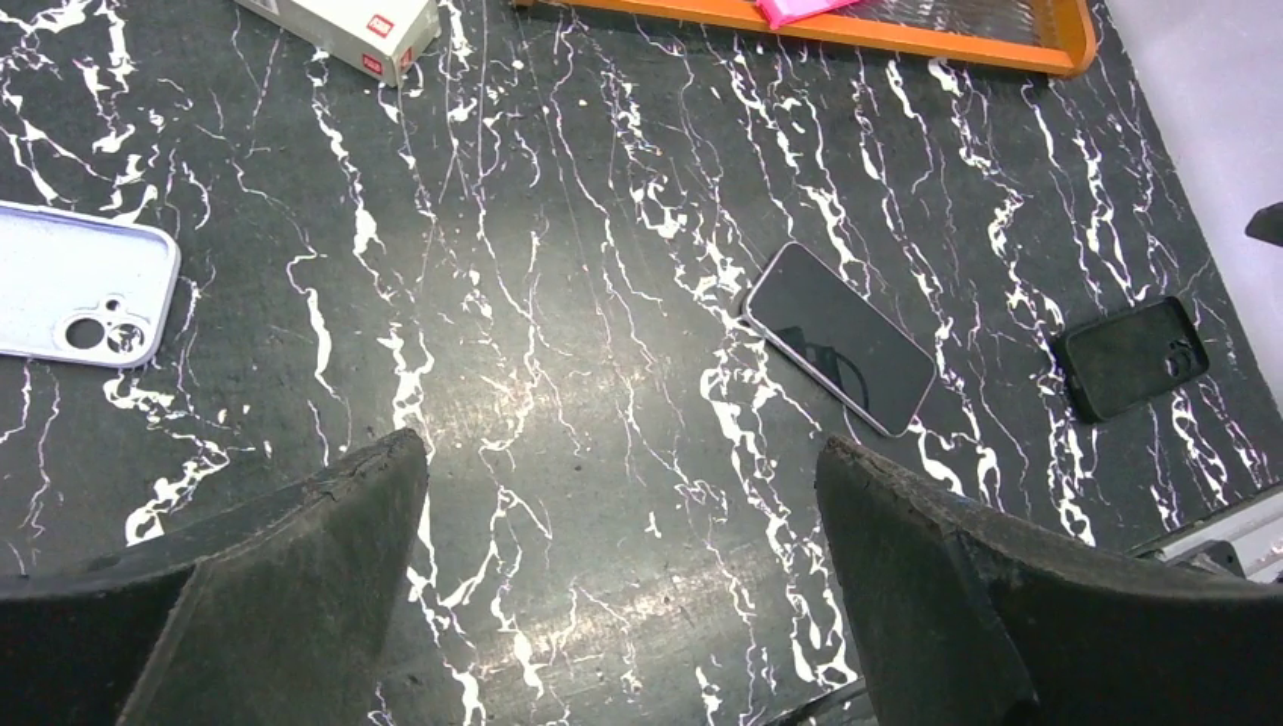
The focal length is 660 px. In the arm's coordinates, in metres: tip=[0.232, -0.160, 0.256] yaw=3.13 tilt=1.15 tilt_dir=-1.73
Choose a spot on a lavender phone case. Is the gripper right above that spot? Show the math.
Lavender phone case: at (77, 282)
Going straight down, the gripper lands at: (495, 499)
Gap right in the picture: about -0.217 m
Gap up in the picture: about 0.104 m
Picture right, in the arm's axes = (cos(yaw), sin(yaw)) = (cos(3.13), sin(3.13)) = (-1.000, 0.012)
Picture up, in the arm's axes = (-sin(yaw), cos(yaw)) = (-0.012, -1.000)
Move = gap right * picture right + gap up * picture up = -0.217 * (-1.000, 0.012) + 0.104 * (-0.012, -1.000) = (0.216, -0.107) m
Target = tip + move = (0.232, -0.160) + (0.216, -0.107) = (0.448, -0.267) m
Distance to move = sqrt(0.216^2 + (-0.107)^2) = 0.241 m
Lined up (within 0.02 m)? 0.241 >= 0.02, so no
